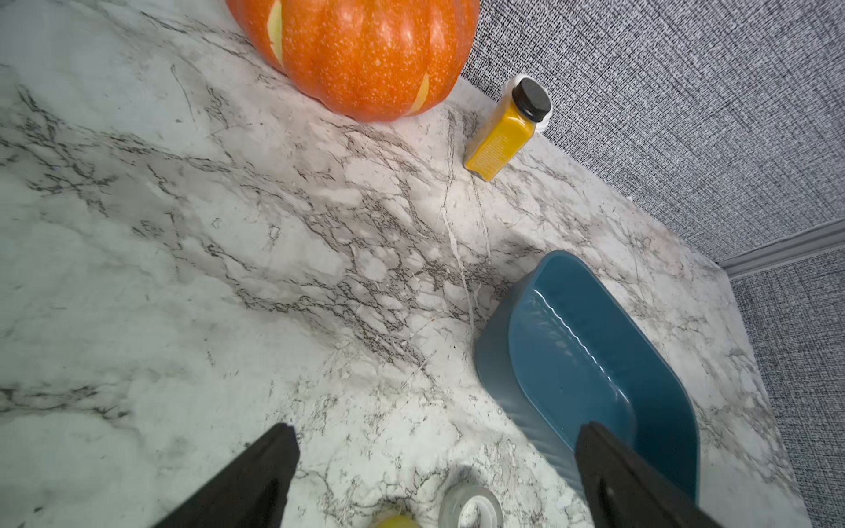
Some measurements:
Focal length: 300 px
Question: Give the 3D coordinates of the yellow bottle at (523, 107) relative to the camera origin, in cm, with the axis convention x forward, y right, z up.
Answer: [29.3, 9.2, 15.0]

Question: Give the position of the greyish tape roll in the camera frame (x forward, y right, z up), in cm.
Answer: [21.7, 2.7, -15.6]

